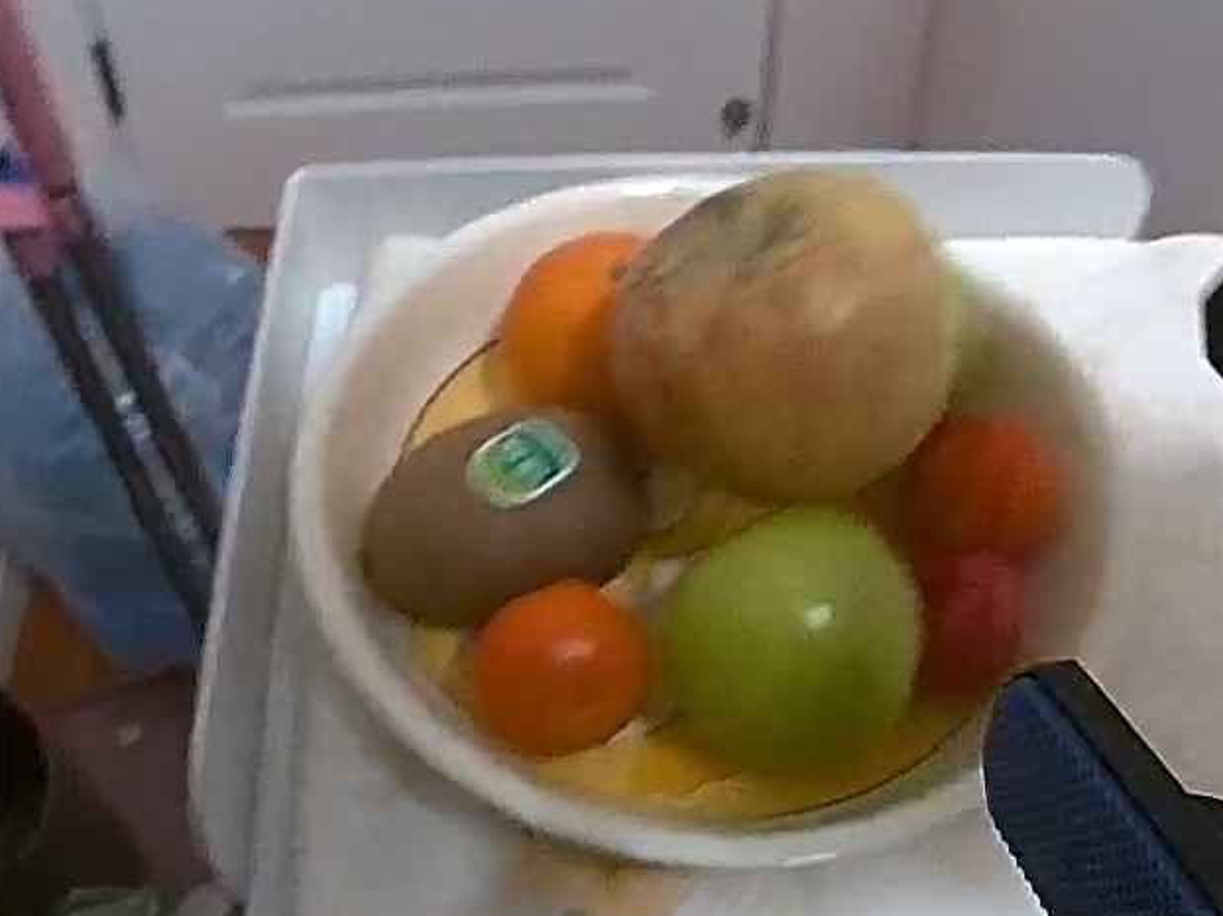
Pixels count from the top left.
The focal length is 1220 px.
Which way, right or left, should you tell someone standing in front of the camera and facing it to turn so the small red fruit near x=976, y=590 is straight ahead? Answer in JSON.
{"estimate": "left"}
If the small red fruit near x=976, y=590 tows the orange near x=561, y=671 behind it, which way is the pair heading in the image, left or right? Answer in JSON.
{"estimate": "right"}
